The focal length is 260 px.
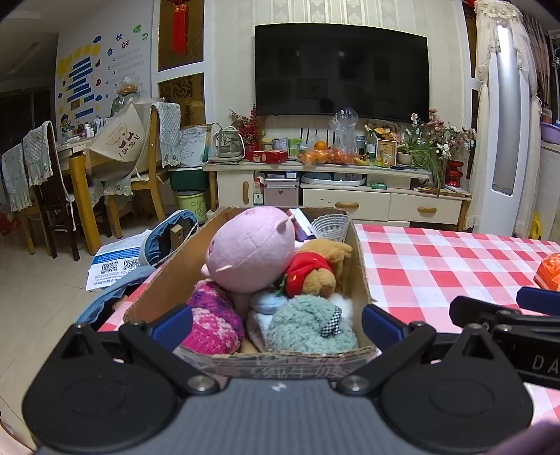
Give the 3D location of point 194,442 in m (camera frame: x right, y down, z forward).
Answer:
(-0.019, 0.044, 0.044)

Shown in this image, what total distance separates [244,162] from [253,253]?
1.312 m

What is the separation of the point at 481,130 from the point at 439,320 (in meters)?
1.472

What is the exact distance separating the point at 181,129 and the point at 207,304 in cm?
166.5

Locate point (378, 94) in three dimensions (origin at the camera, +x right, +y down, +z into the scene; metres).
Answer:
(0.592, -0.899, 1.280)

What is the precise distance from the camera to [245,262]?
20.2cm

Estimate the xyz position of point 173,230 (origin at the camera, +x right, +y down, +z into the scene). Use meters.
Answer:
(-0.248, -0.035, 0.585)

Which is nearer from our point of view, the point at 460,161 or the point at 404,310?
the point at 404,310

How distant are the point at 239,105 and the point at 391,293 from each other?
5.009ft

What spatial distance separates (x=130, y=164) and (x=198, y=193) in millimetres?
460

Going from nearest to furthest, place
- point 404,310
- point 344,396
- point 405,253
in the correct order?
point 344,396
point 404,310
point 405,253

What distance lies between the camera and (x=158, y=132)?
123.5 cm

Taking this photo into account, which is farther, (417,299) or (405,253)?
(405,253)

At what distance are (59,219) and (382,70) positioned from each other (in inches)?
84.86

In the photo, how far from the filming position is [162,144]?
1.253 meters

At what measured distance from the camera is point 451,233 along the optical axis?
530 mm

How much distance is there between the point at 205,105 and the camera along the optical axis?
1.484m

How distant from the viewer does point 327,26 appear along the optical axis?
1129 mm

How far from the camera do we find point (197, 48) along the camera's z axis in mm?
1309

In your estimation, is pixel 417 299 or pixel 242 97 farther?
pixel 242 97

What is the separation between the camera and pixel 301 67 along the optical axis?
1278 mm

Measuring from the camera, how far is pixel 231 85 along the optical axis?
4.638 feet

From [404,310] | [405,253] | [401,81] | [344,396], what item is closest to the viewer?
[344,396]
